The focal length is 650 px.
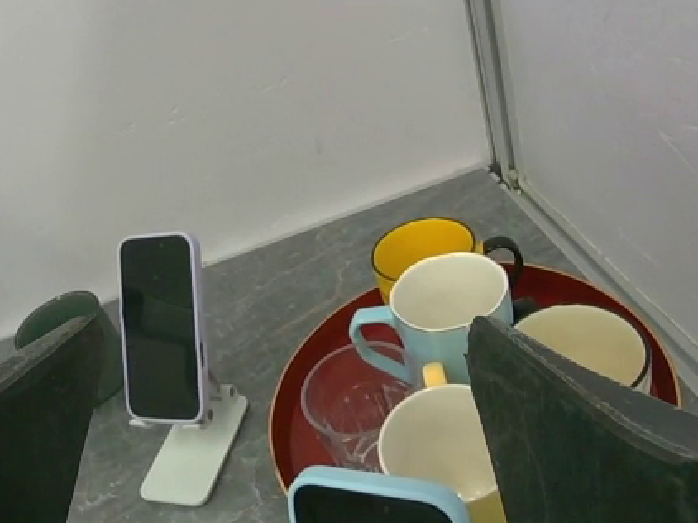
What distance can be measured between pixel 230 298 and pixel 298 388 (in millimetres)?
188

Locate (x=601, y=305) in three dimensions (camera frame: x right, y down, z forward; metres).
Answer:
(0.204, 0.035, 0.547)

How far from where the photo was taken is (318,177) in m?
0.796

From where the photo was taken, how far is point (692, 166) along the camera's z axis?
18.72 inches

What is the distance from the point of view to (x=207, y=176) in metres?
0.764

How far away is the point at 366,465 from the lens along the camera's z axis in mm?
462

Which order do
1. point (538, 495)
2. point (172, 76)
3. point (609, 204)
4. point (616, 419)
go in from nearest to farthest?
point (616, 419) → point (538, 495) → point (609, 204) → point (172, 76)

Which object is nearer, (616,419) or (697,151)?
(616,419)

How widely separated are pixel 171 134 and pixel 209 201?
9.5 cm

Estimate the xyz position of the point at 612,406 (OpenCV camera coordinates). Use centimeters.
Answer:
(3.7, 2.0, 9.5)

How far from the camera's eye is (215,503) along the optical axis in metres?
0.508

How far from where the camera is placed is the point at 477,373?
145mm

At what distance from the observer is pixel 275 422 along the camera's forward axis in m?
0.526

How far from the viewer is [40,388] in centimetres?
10.9

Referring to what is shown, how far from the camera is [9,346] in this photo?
0.767 m

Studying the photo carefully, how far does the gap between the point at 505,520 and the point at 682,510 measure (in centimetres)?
31.4

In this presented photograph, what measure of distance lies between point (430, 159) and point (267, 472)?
0.454 meters

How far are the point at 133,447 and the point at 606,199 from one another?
1.612 feet

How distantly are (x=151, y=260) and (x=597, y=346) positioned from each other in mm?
330

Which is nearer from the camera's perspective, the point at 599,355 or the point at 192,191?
the point at 599,355

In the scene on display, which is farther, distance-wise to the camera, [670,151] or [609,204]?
[609,204]

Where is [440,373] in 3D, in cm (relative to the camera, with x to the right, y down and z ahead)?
(5.8, 7.1, 42.4)

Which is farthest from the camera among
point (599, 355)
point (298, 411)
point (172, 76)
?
point (172, 76)
